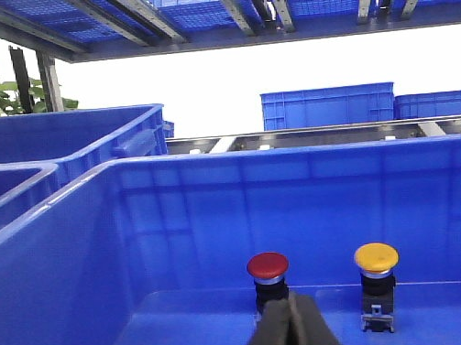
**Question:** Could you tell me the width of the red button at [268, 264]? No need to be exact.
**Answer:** 4 centimeters.

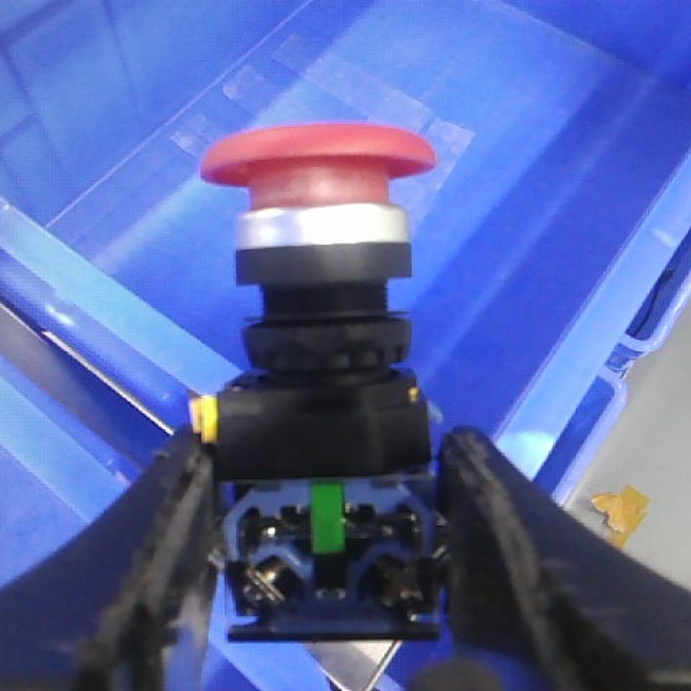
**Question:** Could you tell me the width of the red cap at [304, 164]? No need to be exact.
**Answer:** 1 centimeter.

